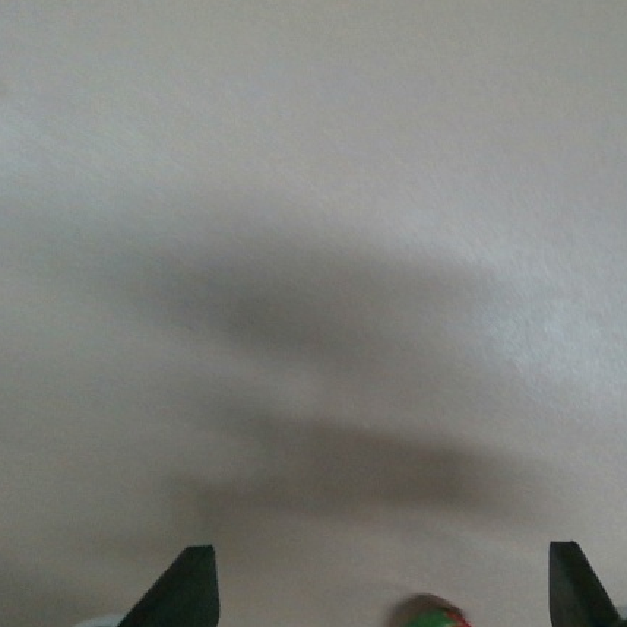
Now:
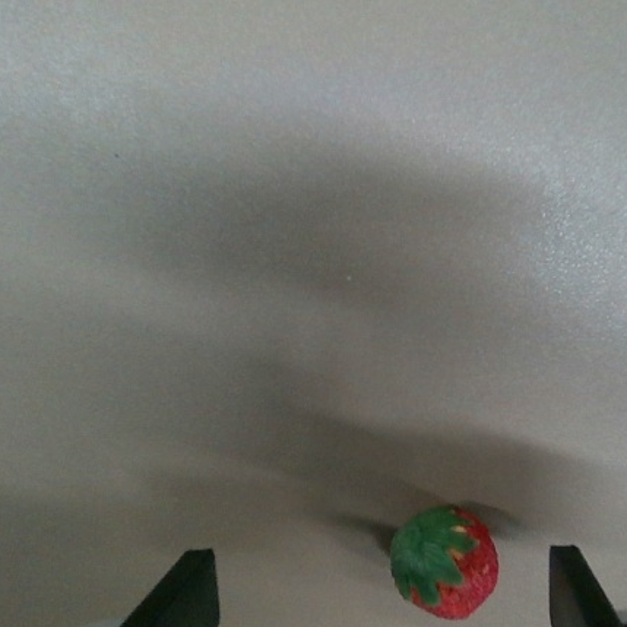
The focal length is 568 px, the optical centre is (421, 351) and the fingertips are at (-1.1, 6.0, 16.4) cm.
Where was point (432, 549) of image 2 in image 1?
out of view
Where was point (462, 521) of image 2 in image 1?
[453, 622]
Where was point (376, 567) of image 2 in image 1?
out of view
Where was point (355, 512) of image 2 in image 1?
[359, 595]
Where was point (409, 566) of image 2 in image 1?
out of view
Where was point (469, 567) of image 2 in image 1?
out of view
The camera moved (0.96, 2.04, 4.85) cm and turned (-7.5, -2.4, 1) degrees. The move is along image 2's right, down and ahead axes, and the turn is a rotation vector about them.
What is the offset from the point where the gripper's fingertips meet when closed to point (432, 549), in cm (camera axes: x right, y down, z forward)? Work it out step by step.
Match in image 1: out of view, so can't triangulate
Depth ≈ 15.6 cm
Right of the camera = (x - centre x) * depth / focal length = (432 - 421) * 15.6 / 568 = 0.3 cm
Down from the camera = (y - centre y) * depth / focal length = (549 - 351) * 15.6 / 568 = 5.4 cm
From the fingertips = (right, down, depth) - fingertips = (0.3, 5.4, 15.6) - (-1.1, 6.0, 16.4) = (1.4, -0.6, -0.8) cm
Is that point where the fingertips would close? yes
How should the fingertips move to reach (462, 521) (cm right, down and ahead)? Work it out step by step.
Match in image 1: (453, 622)
Lens distortion: small
With the camera's turn undone = (453, 622) rotated by (7.5, 2.4, -1) degrees = (479, 536)
Parallax in x = 479 - 462 = 17 px
Pixels from centre = 479 - 421 = 58 px
Depth = (focal length * move right - pixels from centre * move ahead) / parallax = (568 * 0.96 - 58 * 4.85) / 17 = (545.28 - 281.3) / 17 = 263.98 / 17 = 15.5 cm
Right of the camera = (x - centre x) * depth / focal length = (462 - 421) * 15.5 / 568 = 1.1 cm
Down from the camera = (y - centre y) * depth / focal length = (521 - 351) * 15.5 / 568 = 4.6 cm
From the fingertips = (right, down, depth) - fingertips = (1.1, 4.6, 15.5) - (-1.1, 6.0, 16.4) = (2.2, -1.4, -0.9) cm
Is that point where the fingertips would close? maybe
